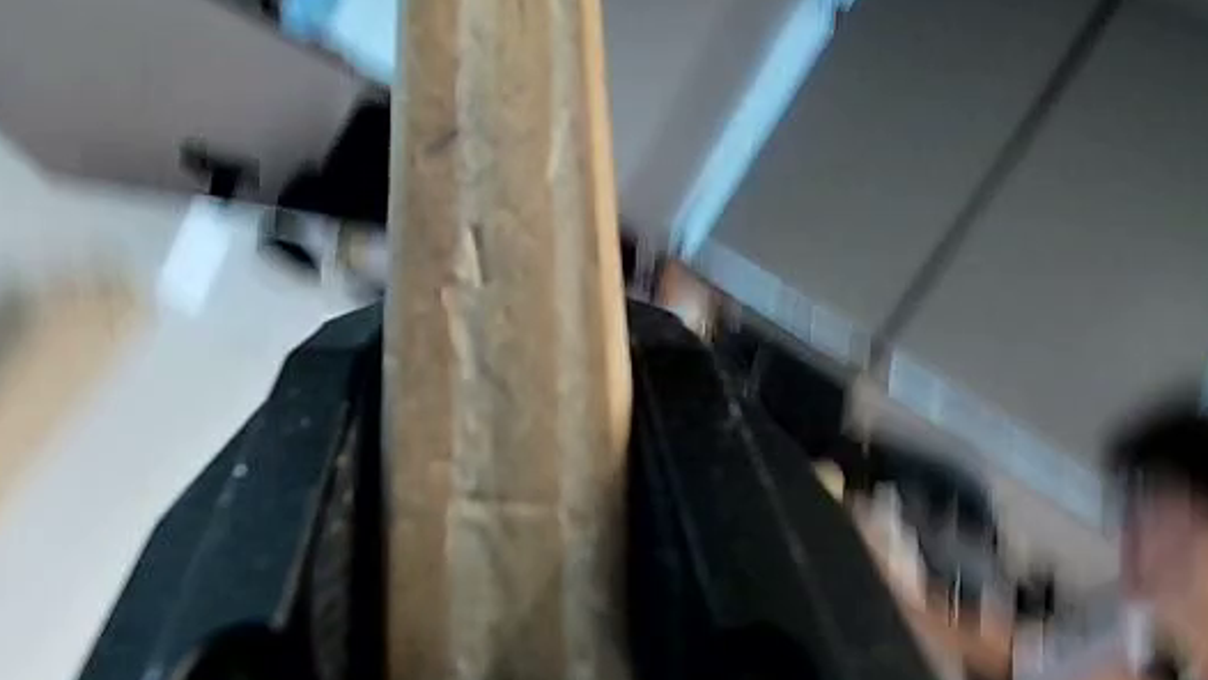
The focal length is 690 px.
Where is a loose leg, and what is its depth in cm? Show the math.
Pixel: (497, 28)
Endpoints: (391, 233), (616, 231)
Apparent size = sqrt((616 - 391)**2 + (233 - 231)**2) = 225 px
Actual size ~ 2.3 cm
Distance = focal length * actual size / apparent size = 690 * 2.3 / 225 = 7.1 cm
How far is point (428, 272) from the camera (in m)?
0.069
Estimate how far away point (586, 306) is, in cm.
6.9
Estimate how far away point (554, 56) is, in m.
0.074
